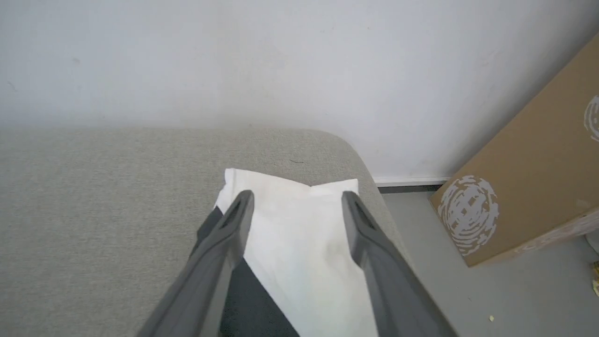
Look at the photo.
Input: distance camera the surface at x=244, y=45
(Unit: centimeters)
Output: Looks like 37.8 centimeters.
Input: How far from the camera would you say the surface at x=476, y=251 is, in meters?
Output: About 0.627 meters.
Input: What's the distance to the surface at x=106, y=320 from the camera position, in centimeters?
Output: The depth is 17.8 centimeters.
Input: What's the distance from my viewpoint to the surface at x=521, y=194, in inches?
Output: 20.7 inches from the camera.
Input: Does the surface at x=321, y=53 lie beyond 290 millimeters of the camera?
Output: yes
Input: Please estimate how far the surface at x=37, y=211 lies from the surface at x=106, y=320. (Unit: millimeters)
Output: 143 millimeters or so.
